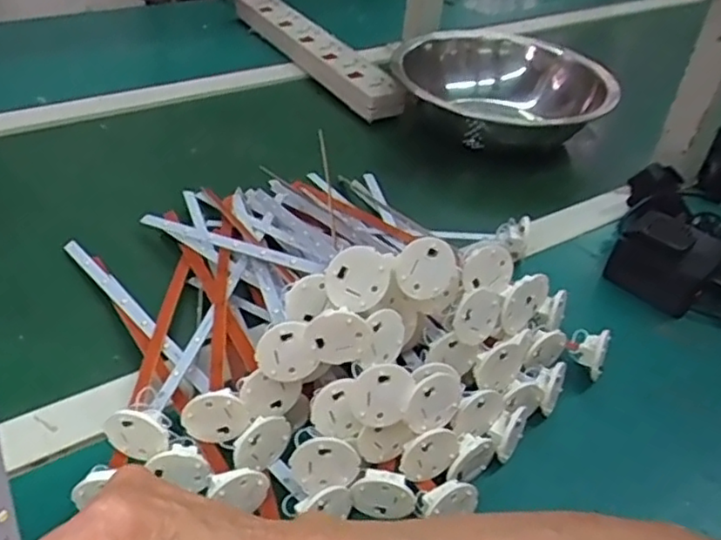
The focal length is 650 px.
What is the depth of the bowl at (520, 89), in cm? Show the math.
Endpoints: (399, 80), (618, 82)
True span ≈ 25.1 cm
Span in the image = sqrt((618 - 399)^2 + (82 - 80)^2) = 219 px
Depth = focal length * true span / span in the image = 650 * 25.1 / 219 = 74.5 cm
